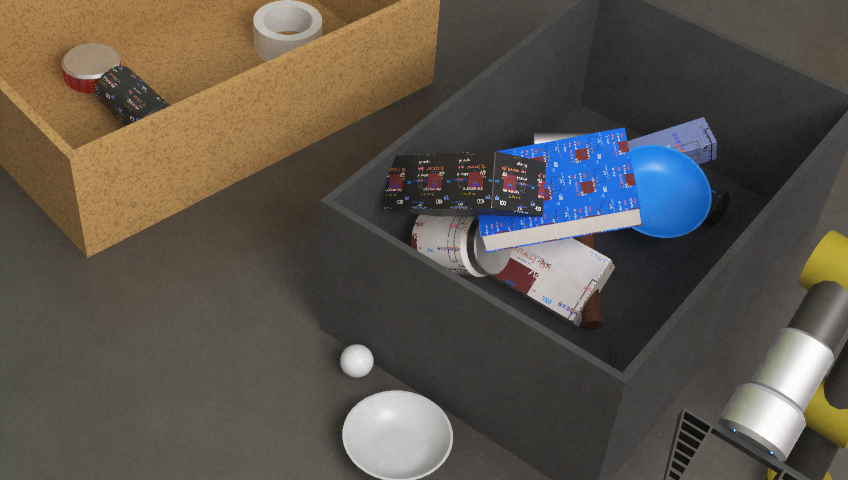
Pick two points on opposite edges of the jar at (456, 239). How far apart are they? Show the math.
True size ≈ 12.5 cm
Endpoints: (418, 217), (504, 267)
Size in pixels = √((504 - 418)² + (267 - 217)²) = 99 px
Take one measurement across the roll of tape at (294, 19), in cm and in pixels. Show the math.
True size ≈ 11.1 cm
Endpoints: (254, 38), (317, 10)
Size in pixels = √((317 - 254)² + (38 - 10)²) = 69 px
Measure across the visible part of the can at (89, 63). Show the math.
True size ≈ 8.4 cm
Endpoints: (68, 86), (106, 46)
Size in pixels = √((106 - 68)² + (86 - 46)²) = 55 px
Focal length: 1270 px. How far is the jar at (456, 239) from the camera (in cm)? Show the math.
Distance = focal length × true size / size in pixels = 1270 × 12.5 / 99 = 160.4 cm
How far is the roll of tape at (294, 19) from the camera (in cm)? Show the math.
Distance = focal length × true size / size in pixels = 1270 × 11.1 / 69 = 204.3 cm
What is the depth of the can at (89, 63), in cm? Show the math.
Distance = focal length × true size / size in pixels = 1270 × 8.4 / 55 = 194.0 cm
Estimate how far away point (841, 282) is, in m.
1.072
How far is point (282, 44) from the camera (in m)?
1.910
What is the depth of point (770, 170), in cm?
176.4
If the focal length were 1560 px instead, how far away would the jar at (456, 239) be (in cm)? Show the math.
Distance = focal length × true size / size in pixels = 1560 × 12.5 / 99 = 197.0 cm
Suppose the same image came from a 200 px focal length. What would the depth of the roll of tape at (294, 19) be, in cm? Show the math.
Distance = focal length × true size / size in pixels = 200 × 11.1 / 69 = 32.2 cm
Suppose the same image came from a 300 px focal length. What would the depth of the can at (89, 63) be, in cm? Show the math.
Distance = focal length × true size / size in pixels = 300 × 8.4 / 55 = 45.8 cm
